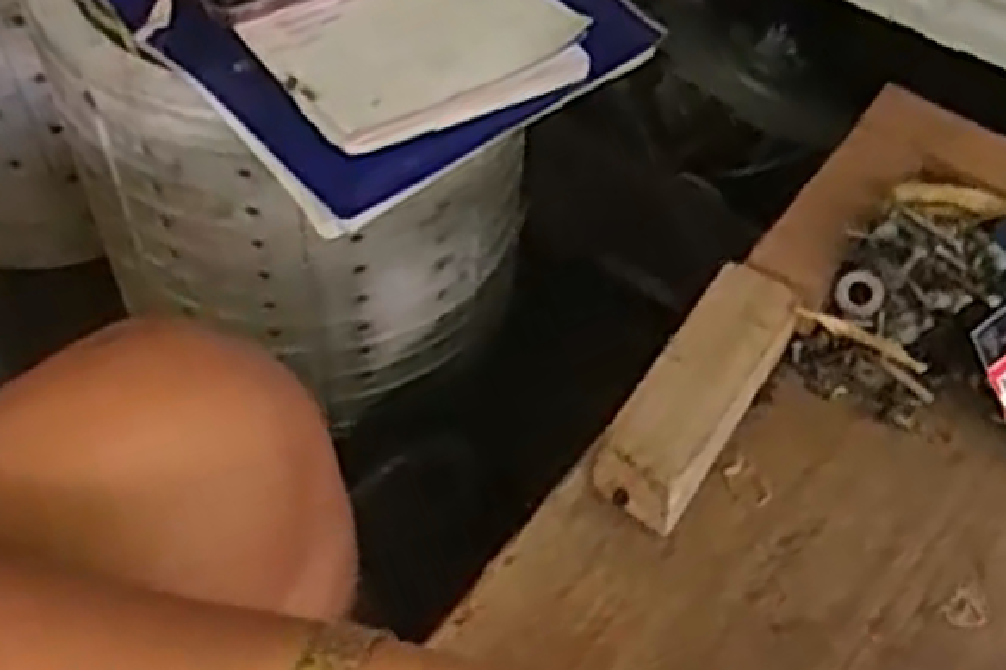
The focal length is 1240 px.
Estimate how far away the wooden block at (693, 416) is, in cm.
53.8
